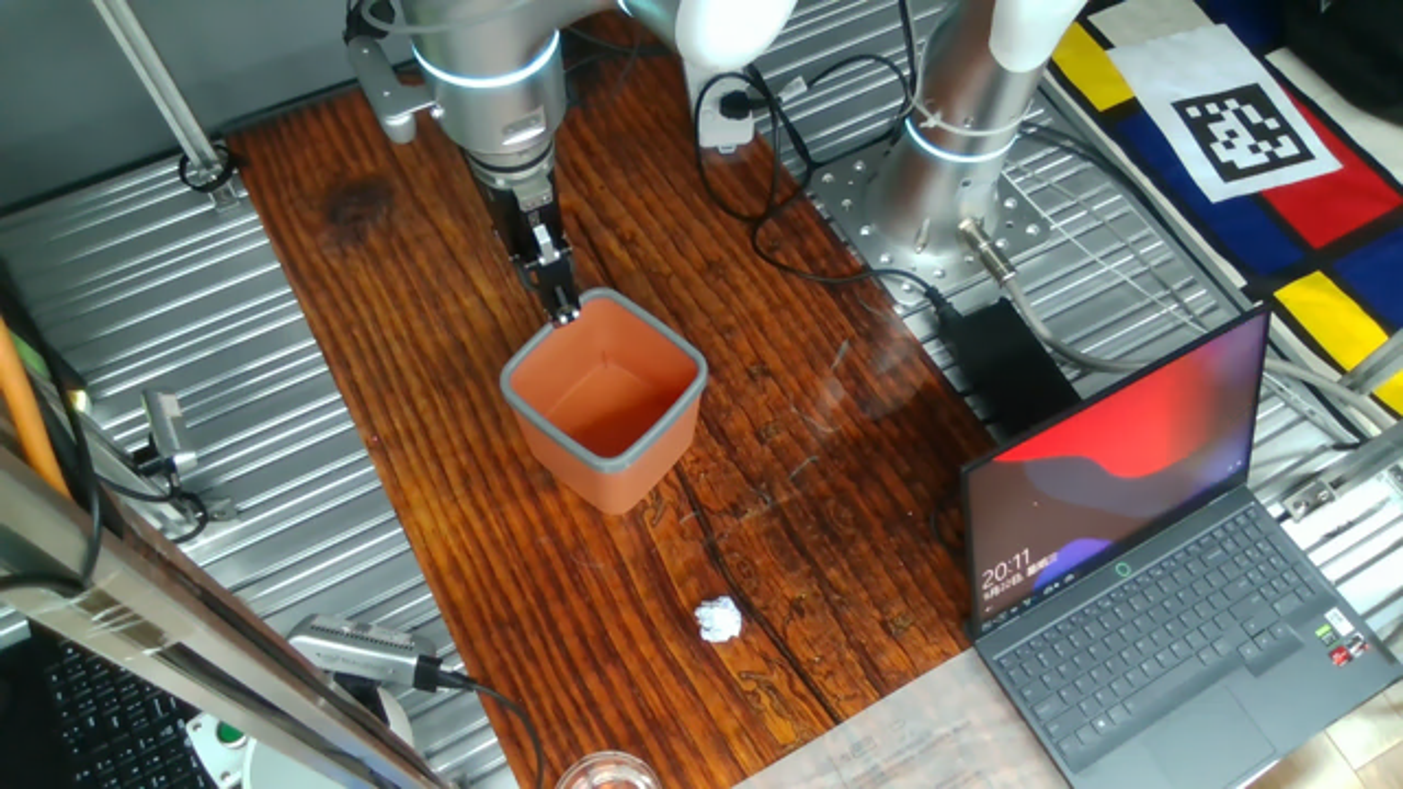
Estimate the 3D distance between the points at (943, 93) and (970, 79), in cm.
3.7
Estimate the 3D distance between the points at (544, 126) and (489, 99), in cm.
5.6
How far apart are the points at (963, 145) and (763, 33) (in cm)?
47.3
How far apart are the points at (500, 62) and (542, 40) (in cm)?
3.4
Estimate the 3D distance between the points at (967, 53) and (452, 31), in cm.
53.7
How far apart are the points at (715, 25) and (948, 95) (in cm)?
47.3
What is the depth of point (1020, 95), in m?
1.01
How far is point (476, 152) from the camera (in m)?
0.74
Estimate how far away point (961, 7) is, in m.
0.94
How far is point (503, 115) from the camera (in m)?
0.71
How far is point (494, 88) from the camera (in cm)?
68.4
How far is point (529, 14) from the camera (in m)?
0.65
